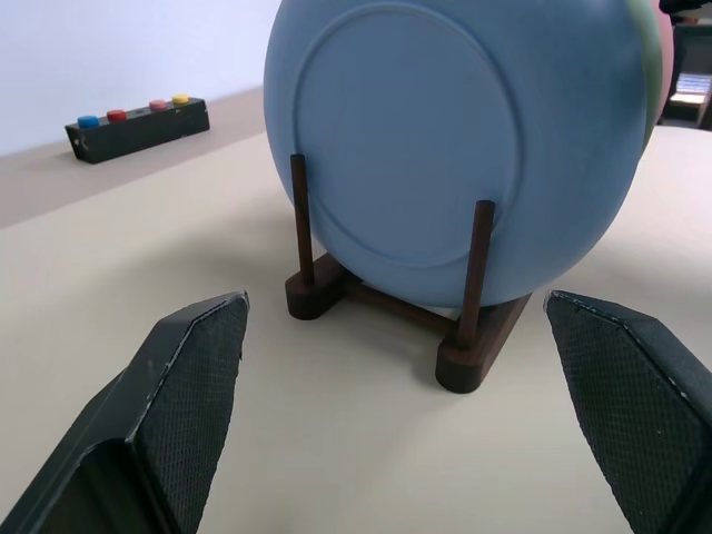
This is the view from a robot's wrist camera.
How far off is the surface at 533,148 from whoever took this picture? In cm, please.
16.6 centimetres
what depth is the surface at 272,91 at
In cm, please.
22.3 centimetres
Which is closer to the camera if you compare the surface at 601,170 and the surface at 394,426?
the surface at 601,170
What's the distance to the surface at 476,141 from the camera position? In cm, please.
17.5 centimetres
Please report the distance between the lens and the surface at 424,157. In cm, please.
19.1 centimetres
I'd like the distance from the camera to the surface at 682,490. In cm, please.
6.1 centimetres
